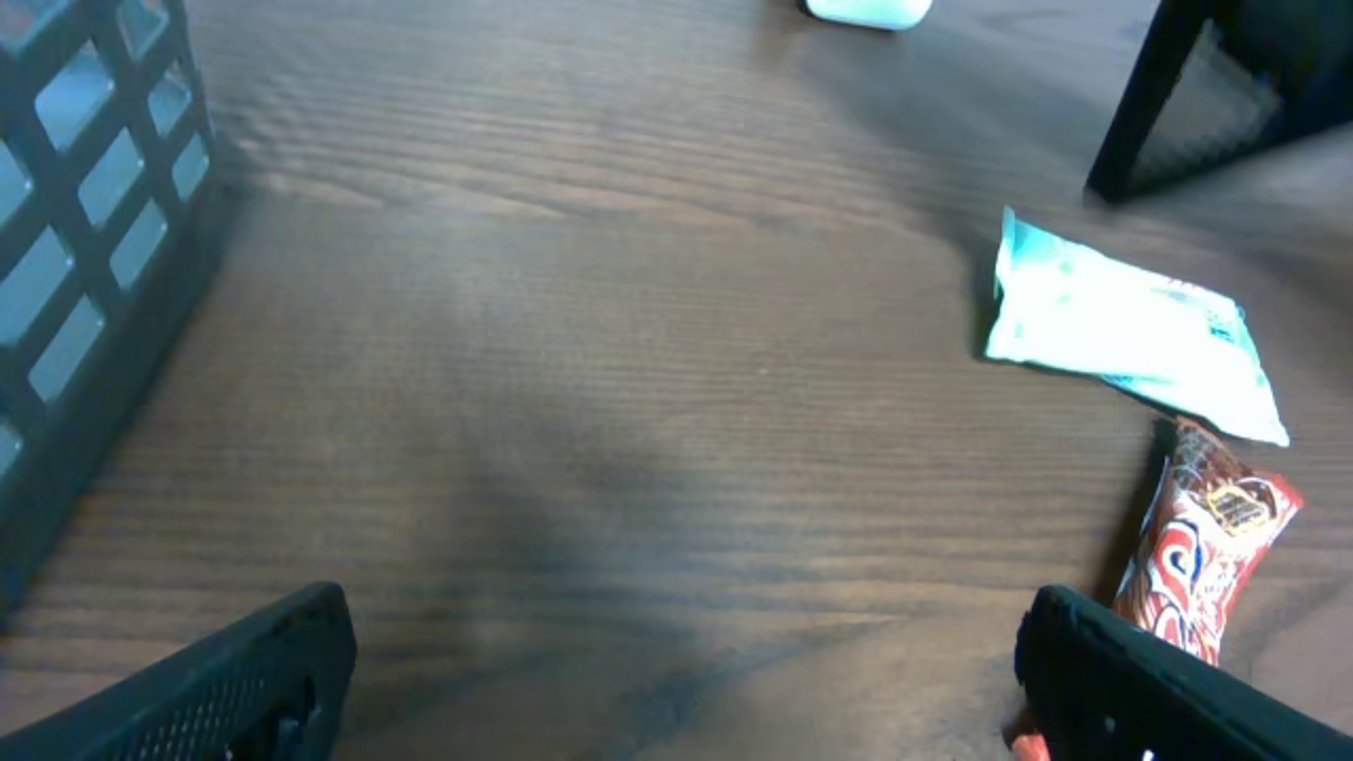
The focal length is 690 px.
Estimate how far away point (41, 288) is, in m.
0.150
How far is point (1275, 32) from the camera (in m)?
0.180
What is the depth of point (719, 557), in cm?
22.1
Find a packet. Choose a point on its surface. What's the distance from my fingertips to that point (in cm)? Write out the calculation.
Where the fingertips would meet: at (673, 625), depth ≈ 9.5 cm
Packet: at (1106, 320), depth ≈ 30.4 cm
Ahead = object depth - fingertip depth = 30.4 - 9.5 = 20.9 cm
Right of the fingertips ≈ 19.1 cm
Down from the fingertips ≈ -6.1 cm
Straight-line distance = √(ahead² + right² + down²) = √(20.9² + 19.1² + (-6.1)²) = 29.0 cm
